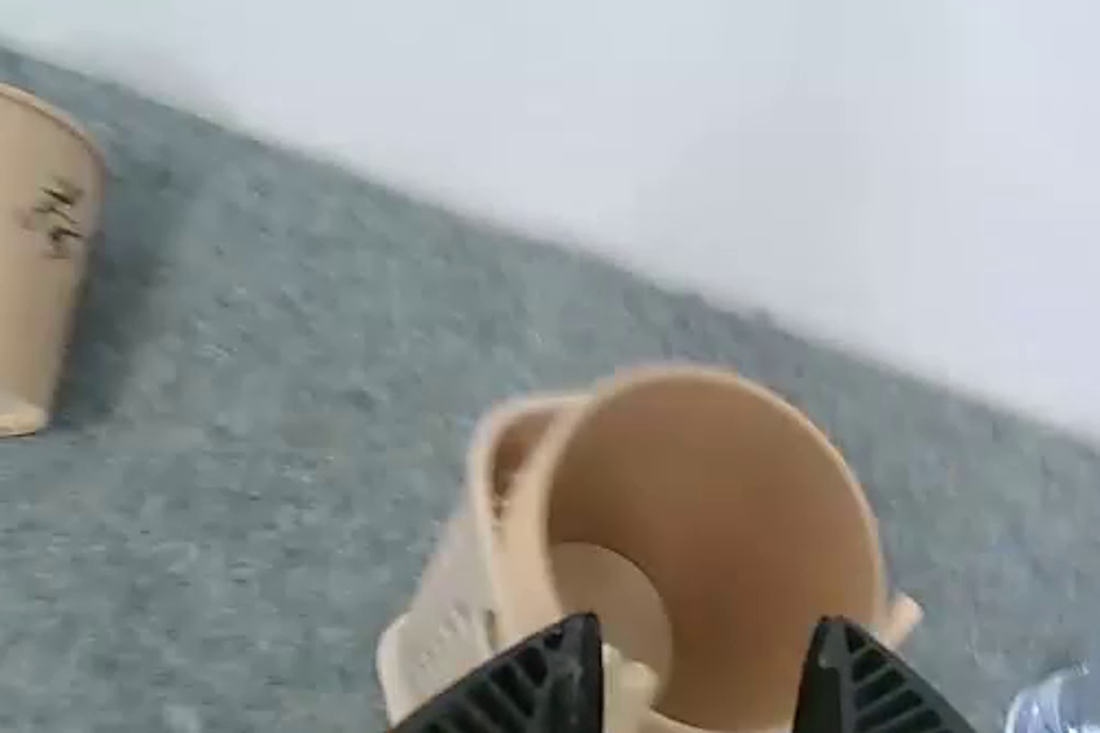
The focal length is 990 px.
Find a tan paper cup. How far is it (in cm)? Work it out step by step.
Pixel: (36, 174)
Edge pixels: (35, 99), (35, 431)
Apparent size = 431 − 99 = 332 px
True size ≈ 9.7 cm
Distance = focal length × true size ÷ apparent size = 990 × 9.7 ÷ 332 = 28.9 cm
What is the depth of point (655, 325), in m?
0.424
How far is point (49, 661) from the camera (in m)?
0.290
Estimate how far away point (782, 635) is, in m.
0.227
